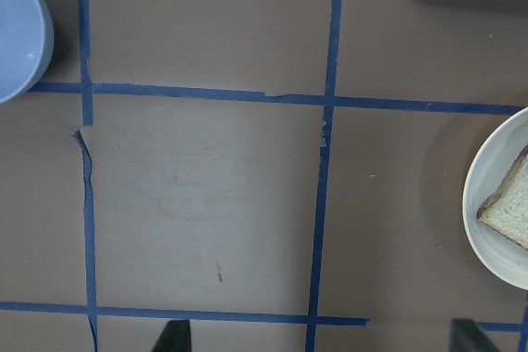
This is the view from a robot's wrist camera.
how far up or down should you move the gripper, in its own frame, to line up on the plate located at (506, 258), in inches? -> 2.4 down
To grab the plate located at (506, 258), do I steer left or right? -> right
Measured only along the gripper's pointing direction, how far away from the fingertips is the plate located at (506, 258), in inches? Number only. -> 11.4
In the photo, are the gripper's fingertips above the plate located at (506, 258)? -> no
